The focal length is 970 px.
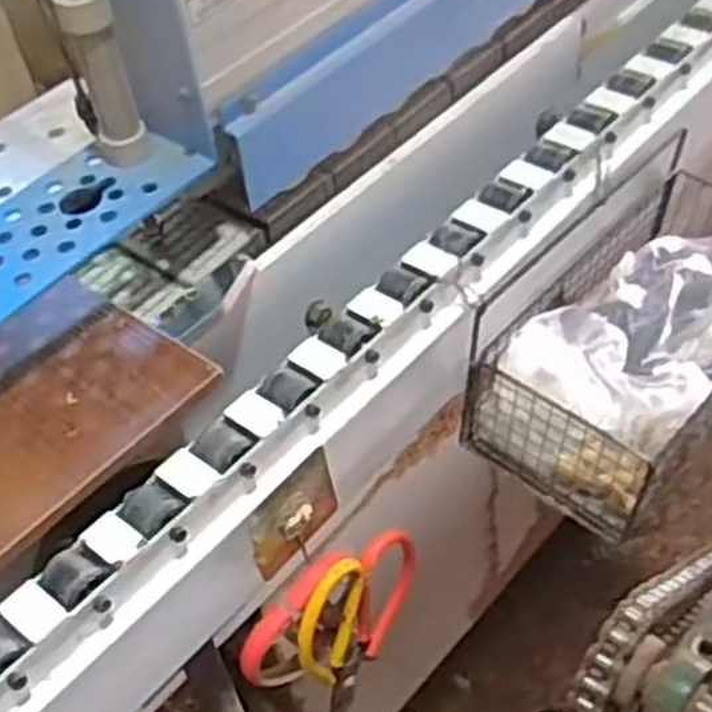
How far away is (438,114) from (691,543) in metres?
1.050

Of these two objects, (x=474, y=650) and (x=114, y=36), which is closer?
(x=114, y=36)

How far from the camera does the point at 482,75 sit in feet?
2.419

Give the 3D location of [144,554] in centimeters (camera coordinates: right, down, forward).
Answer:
(-10.3, 9.7, 46.7)

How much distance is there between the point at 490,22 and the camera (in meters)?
0.722

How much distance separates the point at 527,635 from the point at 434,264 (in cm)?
97.3

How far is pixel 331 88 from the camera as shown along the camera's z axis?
62.0 cm

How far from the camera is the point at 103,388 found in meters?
0.522

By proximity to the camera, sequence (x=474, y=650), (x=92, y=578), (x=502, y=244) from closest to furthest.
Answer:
1. (x=92, y=578)
2. (x=502, y=244)
3. (x=474, y=650)

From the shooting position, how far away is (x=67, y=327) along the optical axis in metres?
0.565

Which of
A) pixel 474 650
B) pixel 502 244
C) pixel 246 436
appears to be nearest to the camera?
pixel 246 436

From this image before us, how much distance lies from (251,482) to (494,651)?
3.256ft

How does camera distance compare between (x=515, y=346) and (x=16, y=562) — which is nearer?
(x=16, y=562)

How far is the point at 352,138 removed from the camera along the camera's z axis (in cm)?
65.2

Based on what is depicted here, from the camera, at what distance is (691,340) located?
679 mm

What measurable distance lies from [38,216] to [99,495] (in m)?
0.165

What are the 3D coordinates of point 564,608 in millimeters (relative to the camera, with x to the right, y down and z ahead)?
(312, 377, 1423)

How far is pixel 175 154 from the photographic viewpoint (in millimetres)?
572

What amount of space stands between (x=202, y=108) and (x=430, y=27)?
210 millimetres

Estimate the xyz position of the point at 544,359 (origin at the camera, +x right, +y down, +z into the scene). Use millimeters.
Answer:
(124, 3, 641)

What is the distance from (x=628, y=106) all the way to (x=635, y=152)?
0.108ft

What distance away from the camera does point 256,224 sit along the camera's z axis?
2.055ft
